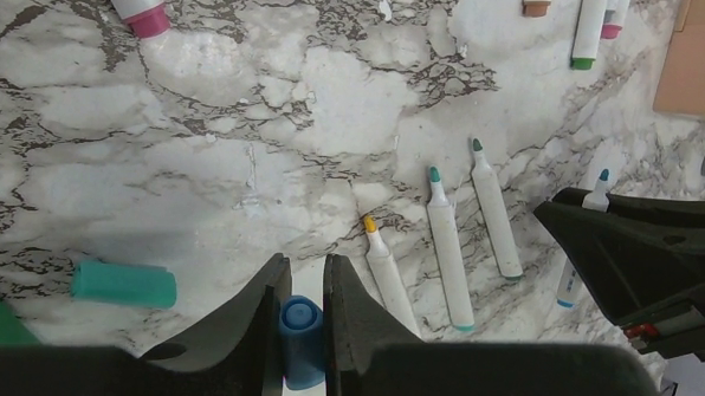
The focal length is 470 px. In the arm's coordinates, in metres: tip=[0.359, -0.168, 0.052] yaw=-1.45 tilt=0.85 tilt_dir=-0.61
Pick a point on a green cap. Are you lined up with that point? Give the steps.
Green cap: at (146, 286)
Going straight down, the gripper lands at: (251, 233)
Gap right in the picture ≈ -0.043 m
Gap up in the picture ≈ -0.007 m
Picture right, in the arm's axes = (cos(yaw), sin(yaw)) = (cos(-1.45), sin(-1.45)) = (0.121, -0.993)
Picture up, in the arm's axes = (-sin(yaw), cos(yaw)) = (0.993, 0.121)
Move = gap right * picture right + gap up * picture up = -0.043 * (0.121, -0.993) + (-0.007) * (0.993, 0.121) = (-0.012, 0.042) m
New position = tip + move = (0.359, -0.168) + (-0.012, 0.042) = (0.347, -0.126) m
Distance to move = sqrt((-0.012)^2 + 0.042^2) = 0.044 m
Lined up (within 0.02 m)? 0.044 >= 0.02, so no
